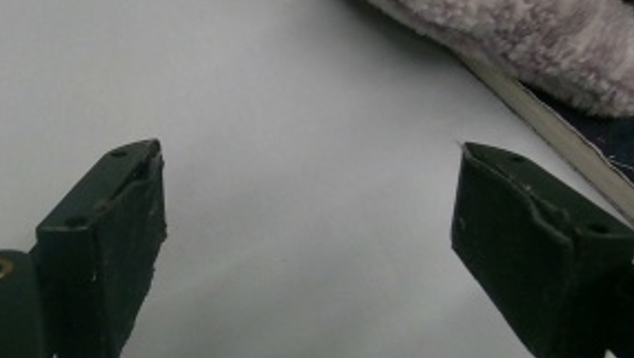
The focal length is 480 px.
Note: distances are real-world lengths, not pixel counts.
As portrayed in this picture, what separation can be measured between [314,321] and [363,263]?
0.070ft

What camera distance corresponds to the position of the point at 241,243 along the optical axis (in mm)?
132

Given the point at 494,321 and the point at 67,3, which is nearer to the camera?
the point at 494,321

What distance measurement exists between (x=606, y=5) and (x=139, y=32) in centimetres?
14.9

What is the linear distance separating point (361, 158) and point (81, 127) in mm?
87

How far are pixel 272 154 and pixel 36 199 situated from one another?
0.069 meters

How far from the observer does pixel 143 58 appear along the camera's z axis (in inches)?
6.23

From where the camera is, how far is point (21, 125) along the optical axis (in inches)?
5.38

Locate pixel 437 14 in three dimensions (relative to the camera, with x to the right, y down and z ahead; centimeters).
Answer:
(3.5, -4.9, 14.5)

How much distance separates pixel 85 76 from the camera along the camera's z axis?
15.0 cm

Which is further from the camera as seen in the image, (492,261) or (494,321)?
(494,321)

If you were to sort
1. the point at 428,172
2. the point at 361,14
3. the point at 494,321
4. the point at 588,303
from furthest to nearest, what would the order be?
the point at 361,14 > the point at 428,172 > the point at 494,321 > the point at 588,303

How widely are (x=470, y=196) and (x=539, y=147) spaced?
0.281 ft

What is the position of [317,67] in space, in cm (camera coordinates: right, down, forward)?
(0.0, -3.9, 17.0)

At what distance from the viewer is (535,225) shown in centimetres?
7.8

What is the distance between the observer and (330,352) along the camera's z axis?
0.401ft

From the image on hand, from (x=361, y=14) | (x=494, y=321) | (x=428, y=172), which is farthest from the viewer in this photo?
(x=361, y=14)

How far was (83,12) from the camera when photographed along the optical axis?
0.540ft

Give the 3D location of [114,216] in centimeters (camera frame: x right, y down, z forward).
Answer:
(-3.1, 0.6, 7.1)

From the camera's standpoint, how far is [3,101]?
0.140 m

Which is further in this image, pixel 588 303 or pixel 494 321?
pixel 494 321

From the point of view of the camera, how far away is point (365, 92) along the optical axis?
6.60 inches

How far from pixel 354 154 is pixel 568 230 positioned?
85 millimetres
